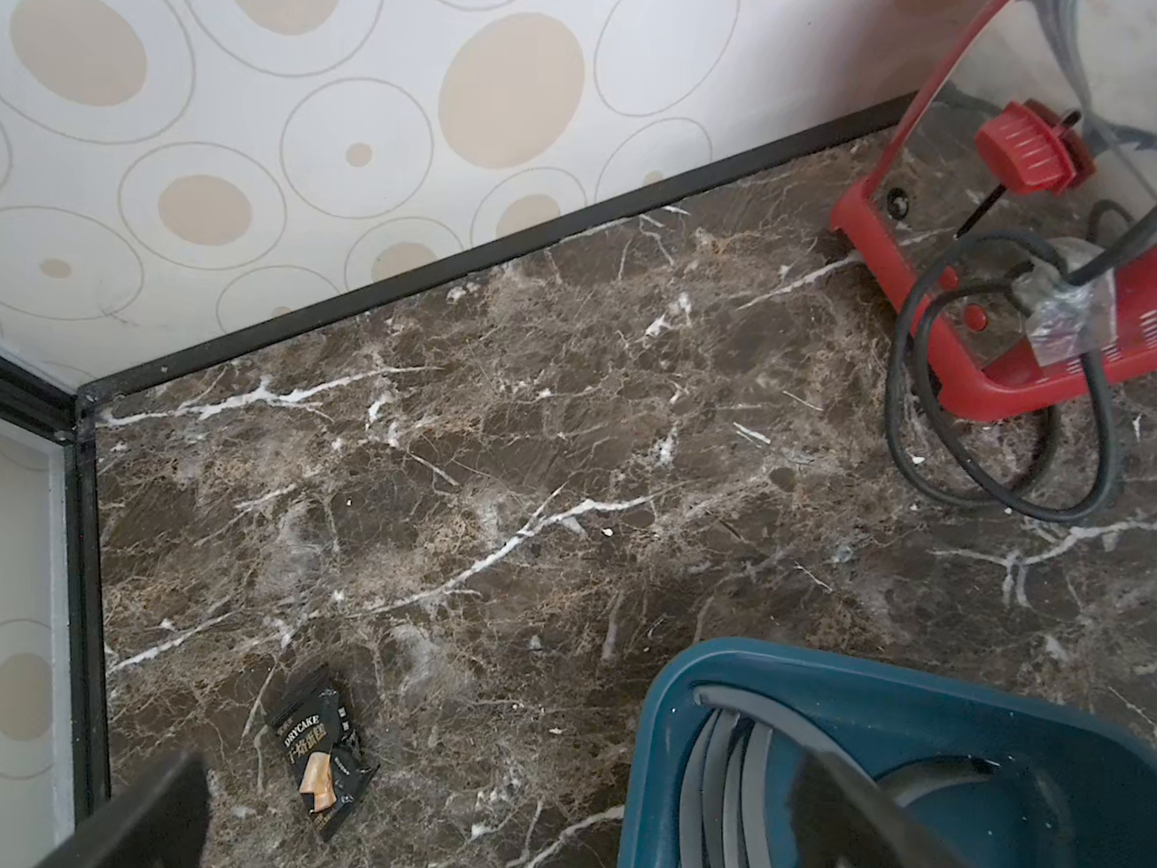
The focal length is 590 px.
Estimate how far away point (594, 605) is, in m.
0.39
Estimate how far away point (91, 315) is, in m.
0.45
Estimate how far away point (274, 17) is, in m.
0.32
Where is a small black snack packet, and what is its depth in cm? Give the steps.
Location: (316, 731)
Opposite edges: (291, 768), (359, 736)
Size in pixels = √((359 − 291)² + (768 − 736)²) = 75 px
Physical size ≈ 4.3 cm
Distance = focal length × physical size ÷ size in pixels = 590 × 4.3 ÷ 75 = 33.8 cm
